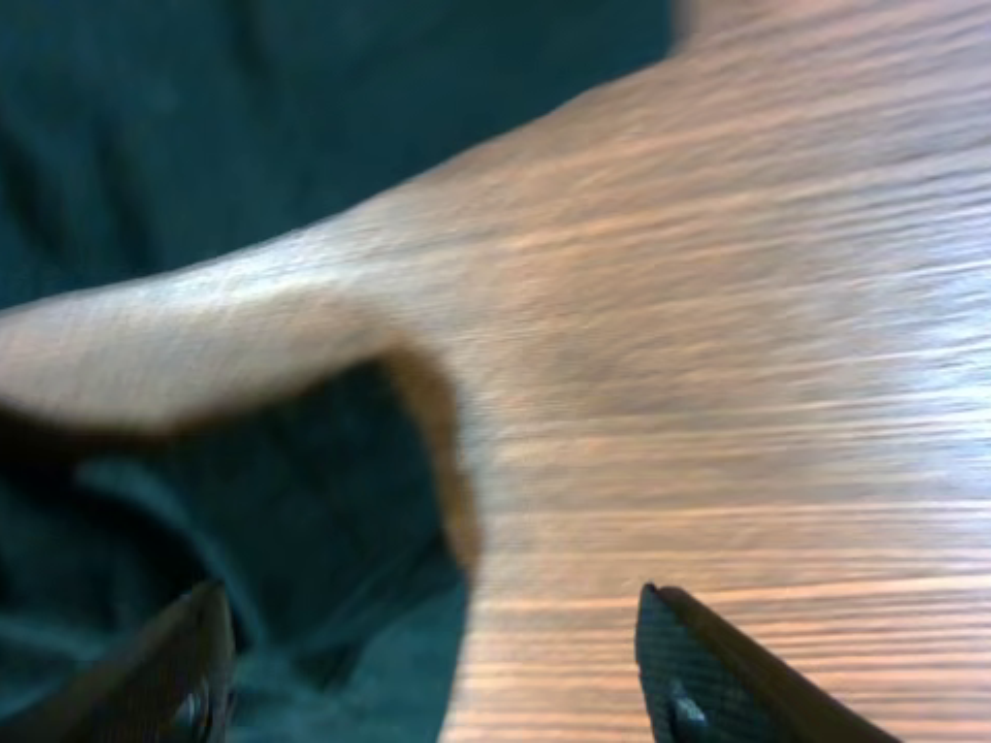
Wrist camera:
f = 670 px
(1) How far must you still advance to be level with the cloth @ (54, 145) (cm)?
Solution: 6.3
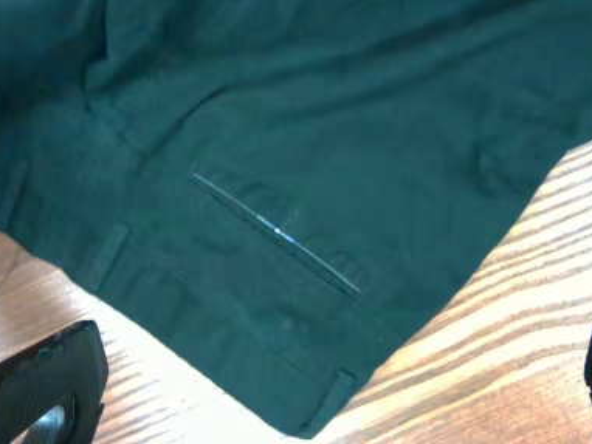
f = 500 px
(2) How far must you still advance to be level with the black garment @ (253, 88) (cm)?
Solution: 23.6
